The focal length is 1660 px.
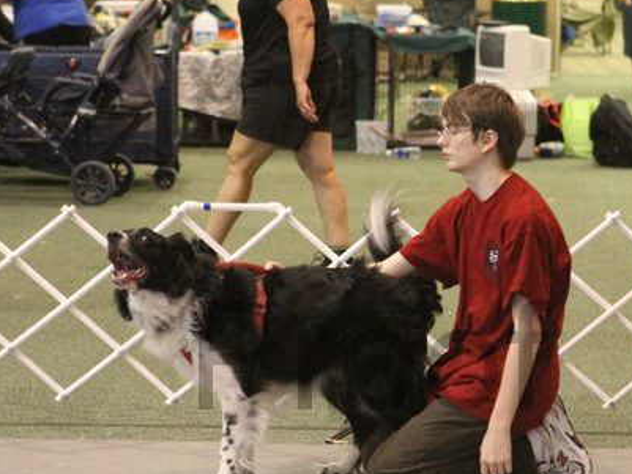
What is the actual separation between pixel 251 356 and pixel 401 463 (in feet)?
1.44

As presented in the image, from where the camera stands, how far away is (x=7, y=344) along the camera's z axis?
194 inches

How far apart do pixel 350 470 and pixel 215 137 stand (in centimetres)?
734

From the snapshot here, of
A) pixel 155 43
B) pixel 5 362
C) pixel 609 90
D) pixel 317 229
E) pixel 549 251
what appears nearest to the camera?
pixel 549 251

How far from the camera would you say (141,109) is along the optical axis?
29.0 feet

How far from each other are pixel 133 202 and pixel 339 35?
111 inches

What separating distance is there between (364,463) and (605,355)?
1586 millimetres

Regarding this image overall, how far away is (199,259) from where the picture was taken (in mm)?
3942

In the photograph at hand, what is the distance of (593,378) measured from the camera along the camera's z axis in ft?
17.0

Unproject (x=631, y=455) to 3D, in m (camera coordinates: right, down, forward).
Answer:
(0.83, 0.58, 4.37)

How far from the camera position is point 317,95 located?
6032 mm

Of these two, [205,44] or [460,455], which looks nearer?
[460,455]

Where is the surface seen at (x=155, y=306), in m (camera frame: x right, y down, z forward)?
(-0.37, 0.16, 3.88)

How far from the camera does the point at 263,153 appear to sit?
6.06 meters

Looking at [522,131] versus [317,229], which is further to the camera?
[317,229]

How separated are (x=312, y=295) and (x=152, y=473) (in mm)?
642

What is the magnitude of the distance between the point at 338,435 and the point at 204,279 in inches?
31.2

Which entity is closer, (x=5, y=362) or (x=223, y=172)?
(x=5, y=362)

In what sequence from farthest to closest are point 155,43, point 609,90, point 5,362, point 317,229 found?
point 609,90 > point 155,43 > point 317,229 > point 5,362

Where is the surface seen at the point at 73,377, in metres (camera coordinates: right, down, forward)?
(-0.75, 0.43, 5.18)

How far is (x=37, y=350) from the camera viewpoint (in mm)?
5504

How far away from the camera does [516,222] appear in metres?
3.82

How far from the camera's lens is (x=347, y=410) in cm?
411
